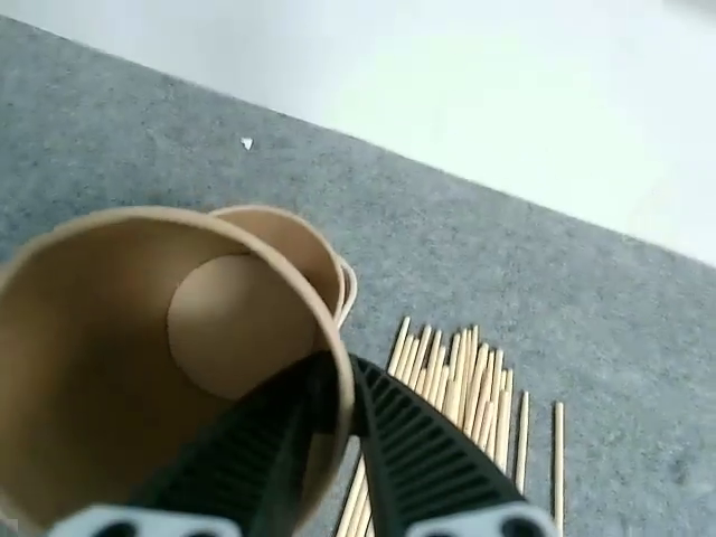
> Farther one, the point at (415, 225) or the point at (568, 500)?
point at (415, 225)
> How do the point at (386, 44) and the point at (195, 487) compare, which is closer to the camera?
point at (195, 487)
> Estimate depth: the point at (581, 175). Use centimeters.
44.6
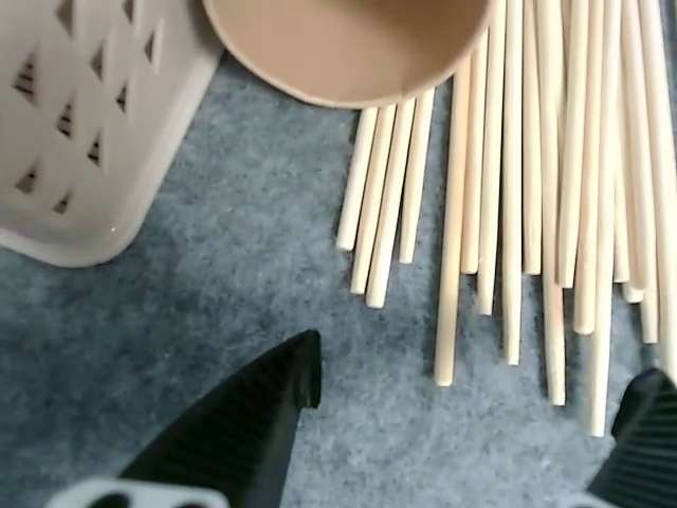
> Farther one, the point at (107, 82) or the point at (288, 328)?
point at (288, 328)
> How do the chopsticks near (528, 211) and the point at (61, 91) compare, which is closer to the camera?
point at (61, 91)
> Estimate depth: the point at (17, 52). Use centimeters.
8.4
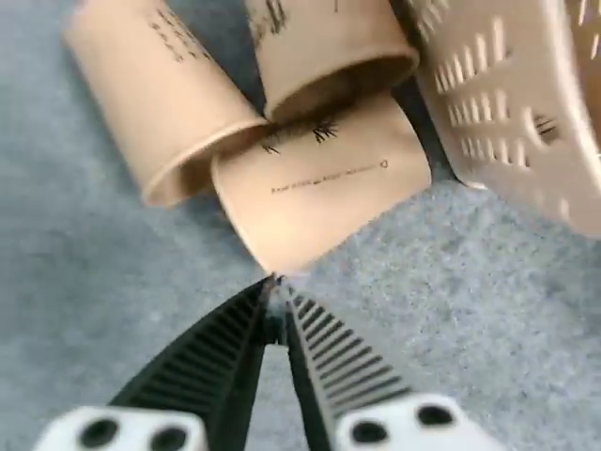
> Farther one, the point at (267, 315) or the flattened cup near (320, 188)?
flattened cup near (320, 188)
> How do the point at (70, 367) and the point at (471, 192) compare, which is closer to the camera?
point at (471, 192)
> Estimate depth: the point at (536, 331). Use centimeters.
23.5
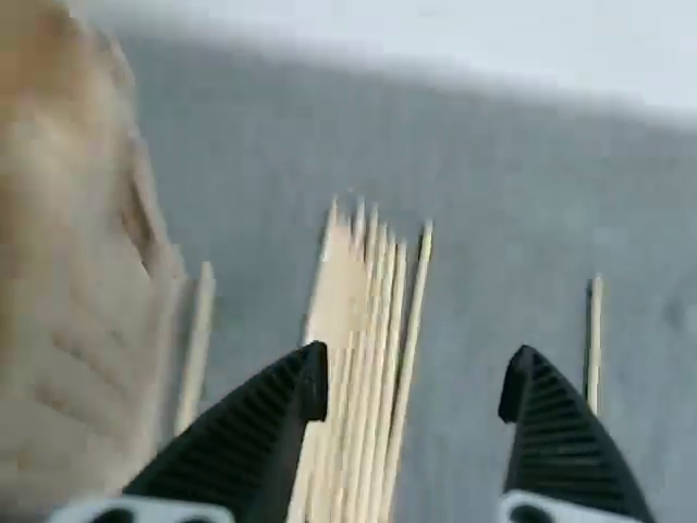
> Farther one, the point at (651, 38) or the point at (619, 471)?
point at (651, 38)
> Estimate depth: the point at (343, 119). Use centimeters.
35.9
